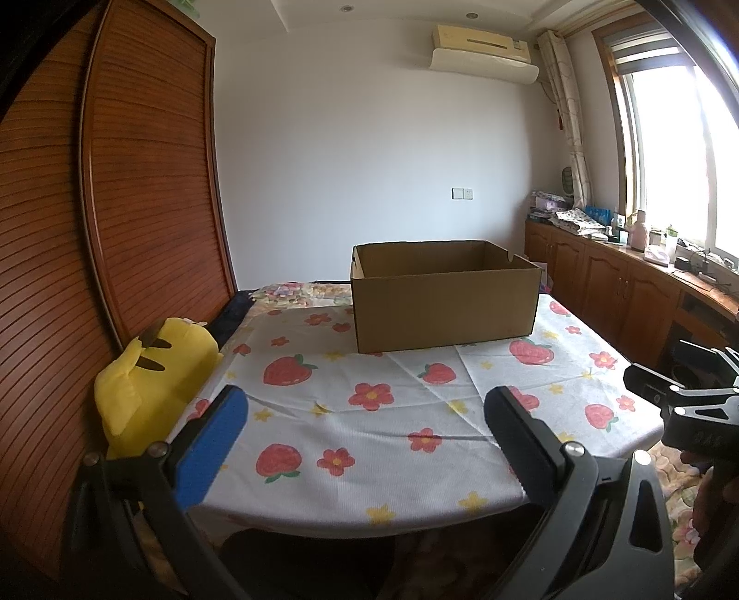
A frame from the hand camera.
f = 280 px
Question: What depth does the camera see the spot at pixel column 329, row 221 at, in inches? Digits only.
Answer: 82.8

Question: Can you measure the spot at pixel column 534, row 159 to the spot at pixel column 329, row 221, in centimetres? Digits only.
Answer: 181.2

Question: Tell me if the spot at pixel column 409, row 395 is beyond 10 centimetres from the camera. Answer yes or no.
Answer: yes

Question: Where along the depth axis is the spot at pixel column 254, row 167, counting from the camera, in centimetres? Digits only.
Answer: 189.7

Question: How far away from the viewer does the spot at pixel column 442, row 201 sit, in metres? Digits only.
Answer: 2.037

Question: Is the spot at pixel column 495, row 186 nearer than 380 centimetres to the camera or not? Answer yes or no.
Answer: yes

